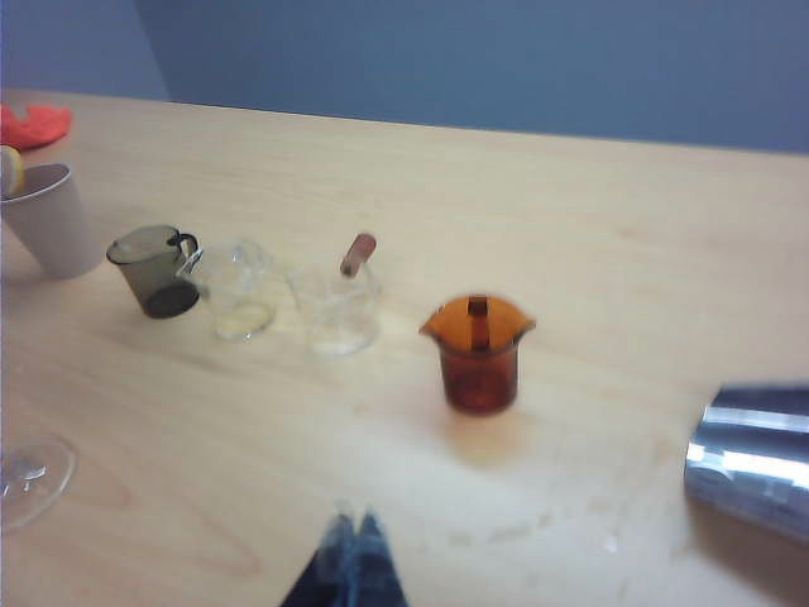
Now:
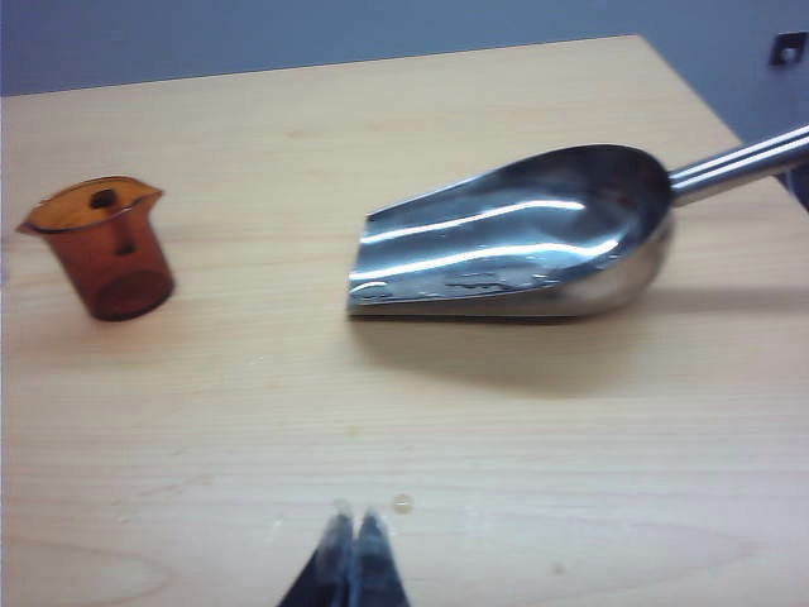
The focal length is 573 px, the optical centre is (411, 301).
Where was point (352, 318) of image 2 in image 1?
[688, 495]
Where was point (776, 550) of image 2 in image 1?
out of view
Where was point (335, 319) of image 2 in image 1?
[671, 487]
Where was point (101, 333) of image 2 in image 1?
[456, 423]
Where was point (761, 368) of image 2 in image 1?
out of view
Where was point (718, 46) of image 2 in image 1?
out of view
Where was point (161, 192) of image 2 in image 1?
[532, 323]
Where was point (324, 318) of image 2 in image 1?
[657, 483]
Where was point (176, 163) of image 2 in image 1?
[511, 242]
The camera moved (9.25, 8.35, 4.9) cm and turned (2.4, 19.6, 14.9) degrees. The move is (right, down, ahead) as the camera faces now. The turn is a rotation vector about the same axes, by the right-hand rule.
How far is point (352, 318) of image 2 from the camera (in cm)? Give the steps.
Same point in image 1: (688, 495)
Lens distortion: small
Without the rotation = (688, 495) rotated by (-2.4, -19.6, -14.9) degrees = (515, 453)
Shift in x = 515 − 352 = 163 px
Pixels from centre = 515 − 411 = 104 px
Depth = (focal length × move right − pixels from centre × move ahead) ÷ shift = (573 × 9.25 − 104 × 4.9) ÷ 163 = (5300.25 − 509.6) ÷ 163 = 4790.65 ÷ 163 = 29.4 cm
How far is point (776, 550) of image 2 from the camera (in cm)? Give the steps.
Same point in image 1: out of view, so can't triangulate
Depth by eye ≈ 18.8 cm
